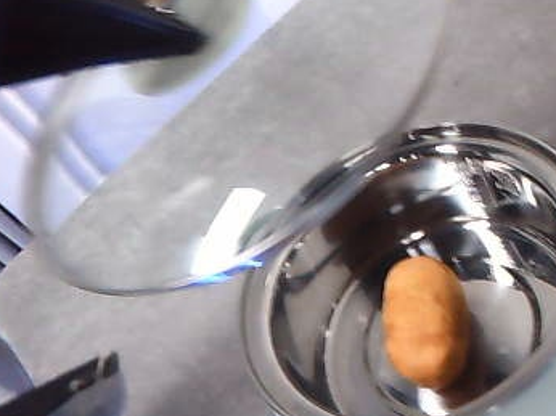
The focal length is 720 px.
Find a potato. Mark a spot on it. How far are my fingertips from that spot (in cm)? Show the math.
Where the fingertips would meet: pixel (380, 371), depth ≈ 13.4 cm
Potato: pixel (426, 322), depth ≈ 45.7 cm
Forward = object depth - fingertip depth = 45.7 - 13.4 = 32.3 cm
Right of the fingertips ≈ 2.9 cm
Down from the fingertips ≈ 3.1 cm
Straight-line distance = √(forward² + right² + down²) = √(32.3² + 2.9² + 3.1²) = 32.6 cm
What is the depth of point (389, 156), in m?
0.51
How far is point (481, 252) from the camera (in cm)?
54.1
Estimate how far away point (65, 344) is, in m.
0.72
